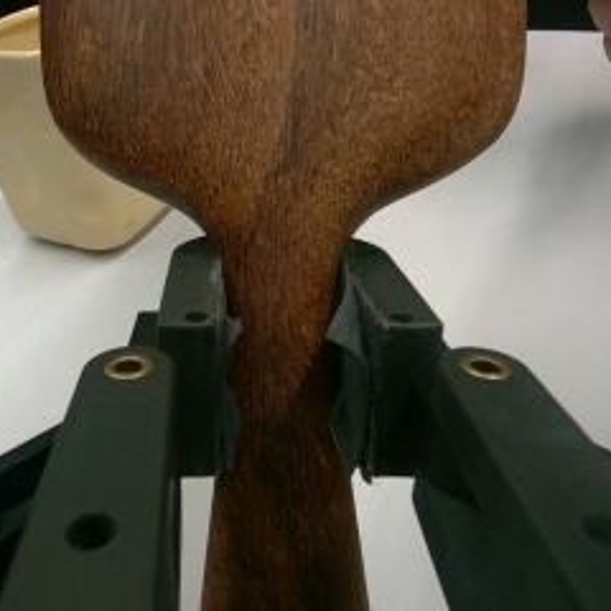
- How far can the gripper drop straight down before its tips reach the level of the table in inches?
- 3.9 inches.
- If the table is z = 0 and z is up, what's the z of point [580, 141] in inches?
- 0.0 inches.
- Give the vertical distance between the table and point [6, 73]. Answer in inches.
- 4.0 inches.
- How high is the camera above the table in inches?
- 6.8 inches.
